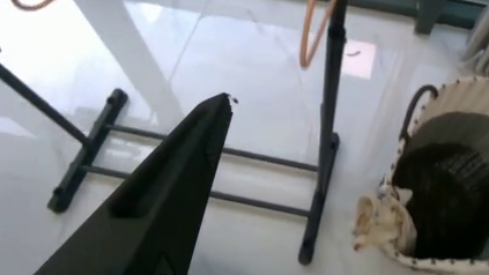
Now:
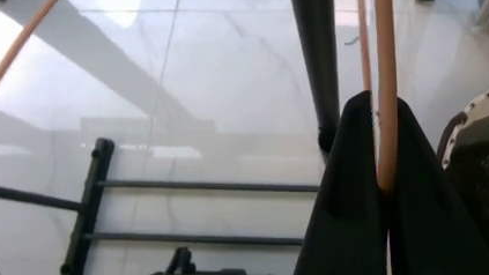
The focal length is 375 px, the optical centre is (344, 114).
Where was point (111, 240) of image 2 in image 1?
[105, 176]
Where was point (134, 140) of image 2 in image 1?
[146, 98]
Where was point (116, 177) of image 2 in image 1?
[123, 124]
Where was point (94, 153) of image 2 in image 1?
[109, 99]
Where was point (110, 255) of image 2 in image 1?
[100, 189]
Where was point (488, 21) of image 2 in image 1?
[472, 59]
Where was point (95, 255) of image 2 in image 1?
[86, 187]
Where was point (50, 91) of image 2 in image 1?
[81, 45]
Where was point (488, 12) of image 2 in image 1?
[472, 50]
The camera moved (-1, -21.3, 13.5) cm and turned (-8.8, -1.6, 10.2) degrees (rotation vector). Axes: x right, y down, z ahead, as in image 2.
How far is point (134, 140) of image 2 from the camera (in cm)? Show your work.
Match in image 1: (146, 98)
Lens distortion: small
Without the rotation = (146, 98) rotated by (8.8, 1.6, -10.2) degrees = (152, 75)
Disparity in y = 75 - 140 = -65 px
Pixels from centre = 75 - 114 = -39 px
Depth = (focal length * move down - pixels from centre * move ahead) / disparity = (375 * (-21.3) - (-39) * 13.5) / (-65) = (-7987.5 - (-526.5)) / (-65) = -7461 / (-65) = 114.8 cm
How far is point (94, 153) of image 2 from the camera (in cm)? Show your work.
Match in image 1: (109, 99)
Lens distortion: small
Without the rotation = (109, 99) rotated by (8.8, 1.6, -10.2) degrees = (117, 83)
Disparity in y = 83 - 153 = -70 px
Pixels from centre = 83 - 114 = -31 px
Depth = (focal length * move down - pixels from centre * move ahead) / disparity = (375 * (-21.3) - (-31) * 13.5) / (-70) = (-7987.5 - (-418.5)) / (-70) = -7569 / (-70) = 108.1 cm
